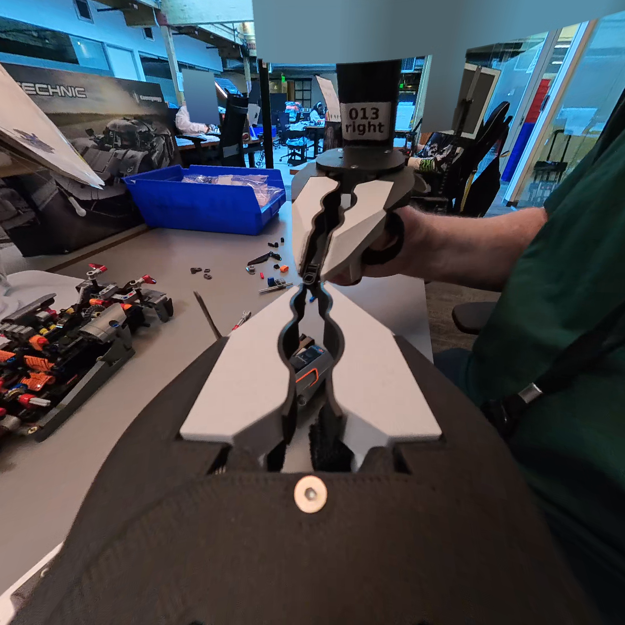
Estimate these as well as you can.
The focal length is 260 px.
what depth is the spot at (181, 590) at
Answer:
about 4 cm
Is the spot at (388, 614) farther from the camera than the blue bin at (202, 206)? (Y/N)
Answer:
N
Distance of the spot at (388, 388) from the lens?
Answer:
about 7 cm
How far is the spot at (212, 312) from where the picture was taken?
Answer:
about 35 cm
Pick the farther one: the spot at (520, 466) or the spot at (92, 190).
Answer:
the spot at (92, 190)
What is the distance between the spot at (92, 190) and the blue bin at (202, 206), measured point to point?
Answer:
about 20 cm
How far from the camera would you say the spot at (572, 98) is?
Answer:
about 291 cm
